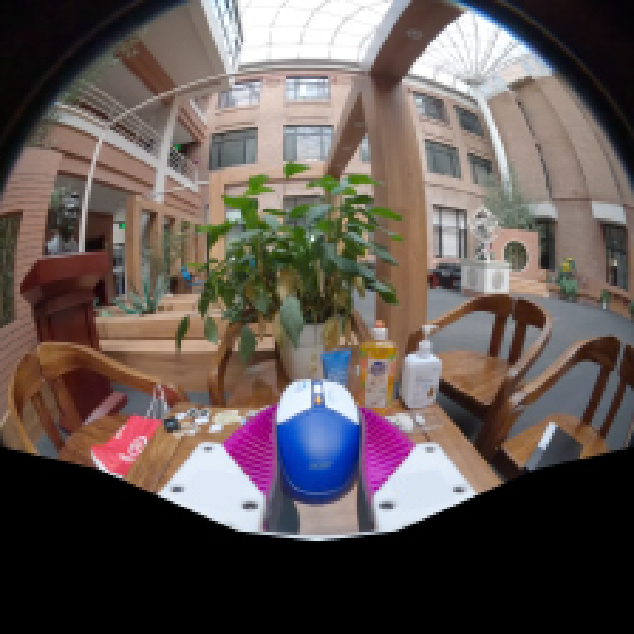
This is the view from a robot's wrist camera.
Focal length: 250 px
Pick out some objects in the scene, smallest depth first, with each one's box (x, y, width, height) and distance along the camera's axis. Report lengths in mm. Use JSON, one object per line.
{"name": "yellow soap bottle", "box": [359, 320, 40, 93], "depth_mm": 498}
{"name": "blue tube", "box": [323, 348, 28, 40], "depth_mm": 511}
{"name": "white pump bottle", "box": [402, 325, 40, 83], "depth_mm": 513}
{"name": "wooden chair", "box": [430, 294, 122, 165], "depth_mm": 882}
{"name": "wooden chair", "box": [207, 311, 164, 97], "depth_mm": 1106}
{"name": "white sculpture", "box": [470, 207, 28, 53], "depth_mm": 4768}

